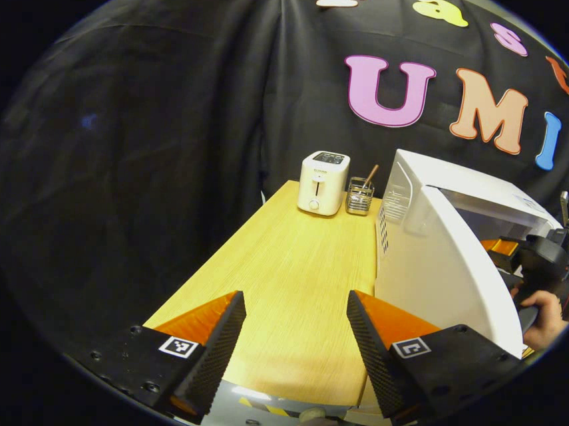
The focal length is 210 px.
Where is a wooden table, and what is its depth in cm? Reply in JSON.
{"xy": [286, 278], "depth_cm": 37.5}
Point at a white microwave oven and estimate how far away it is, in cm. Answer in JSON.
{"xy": [438, 238], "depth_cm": 18.4}
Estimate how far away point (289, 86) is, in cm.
68.2
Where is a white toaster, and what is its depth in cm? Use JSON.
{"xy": [323, 183], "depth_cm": 54.9}
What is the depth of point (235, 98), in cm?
60.4
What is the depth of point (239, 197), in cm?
82.2
